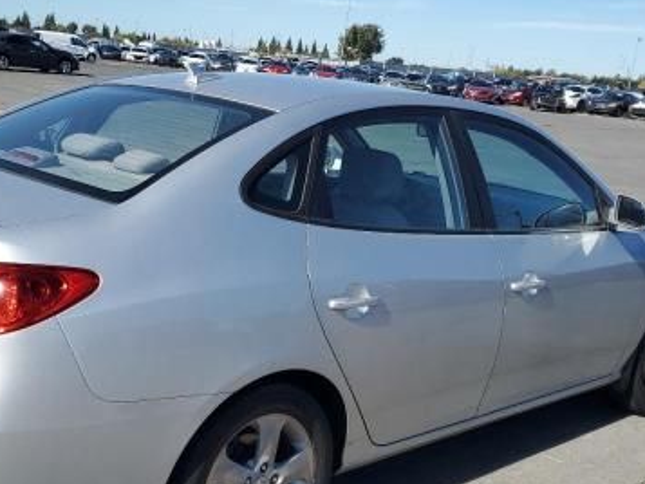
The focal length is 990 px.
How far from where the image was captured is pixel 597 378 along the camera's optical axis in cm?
464

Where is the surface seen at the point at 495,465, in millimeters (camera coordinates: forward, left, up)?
(4337, -758, -976)

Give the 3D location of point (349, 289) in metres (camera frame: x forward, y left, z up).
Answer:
(3.17, -0.09, -0.15)

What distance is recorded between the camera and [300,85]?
12.2 ft

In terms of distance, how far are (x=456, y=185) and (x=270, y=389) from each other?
1.26 m

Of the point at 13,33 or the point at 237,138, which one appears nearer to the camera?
the point at 237,138

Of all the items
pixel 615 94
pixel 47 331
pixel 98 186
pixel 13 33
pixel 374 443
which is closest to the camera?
pixel 47 331

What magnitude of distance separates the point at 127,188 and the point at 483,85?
173 feet

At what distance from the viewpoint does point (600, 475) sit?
171 inches

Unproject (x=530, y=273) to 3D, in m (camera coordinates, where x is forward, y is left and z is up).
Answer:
(3.92, -0.81, -0.13)

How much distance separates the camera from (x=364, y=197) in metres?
3.44

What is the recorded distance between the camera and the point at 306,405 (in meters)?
3.13

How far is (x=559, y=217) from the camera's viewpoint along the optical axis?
4278mm

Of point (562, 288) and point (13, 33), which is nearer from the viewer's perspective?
point (562, 288)

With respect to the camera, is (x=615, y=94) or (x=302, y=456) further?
(x=615, y=94)

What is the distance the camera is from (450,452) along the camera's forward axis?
4.43 meters

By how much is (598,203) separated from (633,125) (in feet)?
142

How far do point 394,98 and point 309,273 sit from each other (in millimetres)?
1008

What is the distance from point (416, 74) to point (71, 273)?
66599 millimetres

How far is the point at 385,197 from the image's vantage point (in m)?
3.54

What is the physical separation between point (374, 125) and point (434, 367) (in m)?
0.90

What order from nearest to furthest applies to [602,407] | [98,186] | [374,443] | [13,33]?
[98,186]
[374,443]
[602,407]
[13,33]

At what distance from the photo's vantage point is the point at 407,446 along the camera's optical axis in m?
3.65
